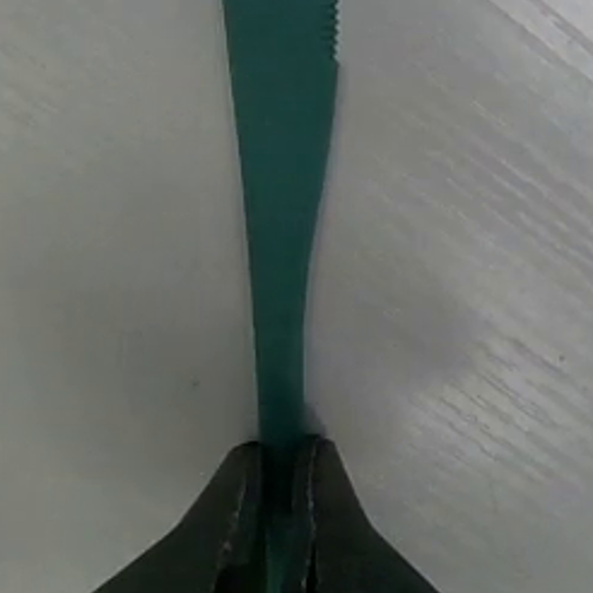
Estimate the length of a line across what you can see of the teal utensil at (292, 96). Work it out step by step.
True span ≈ 1.3 cm
Edge pixels: (235, 102), (333, 93)
Span in the image = √((333 - 235)² + (102 - 93)²) = 98 px
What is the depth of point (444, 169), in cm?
12.9
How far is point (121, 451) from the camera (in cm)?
14.9
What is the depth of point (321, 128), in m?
0.12
